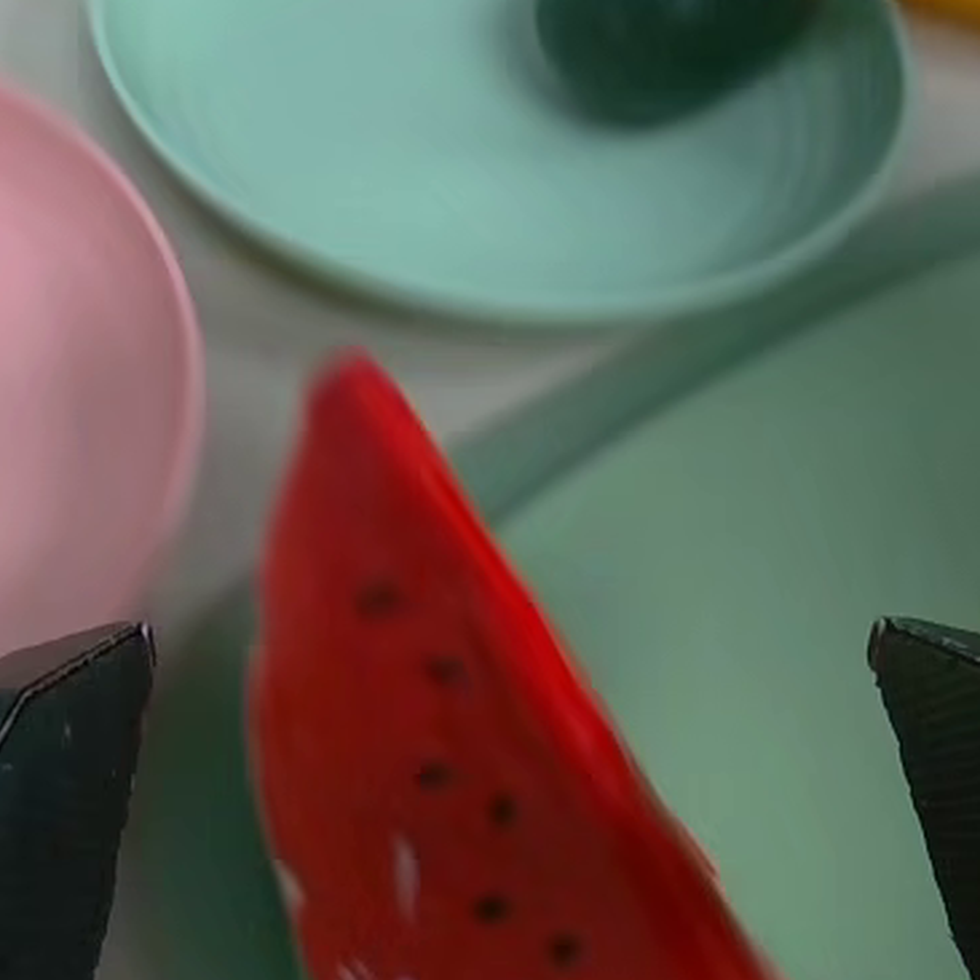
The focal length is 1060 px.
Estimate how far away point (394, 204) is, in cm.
23.6
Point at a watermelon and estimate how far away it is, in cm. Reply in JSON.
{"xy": [429, 914], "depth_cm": 12.8}
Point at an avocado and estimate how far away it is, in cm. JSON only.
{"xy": [654, 22], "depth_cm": 22.9}
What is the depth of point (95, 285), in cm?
21.3
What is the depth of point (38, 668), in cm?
8.1
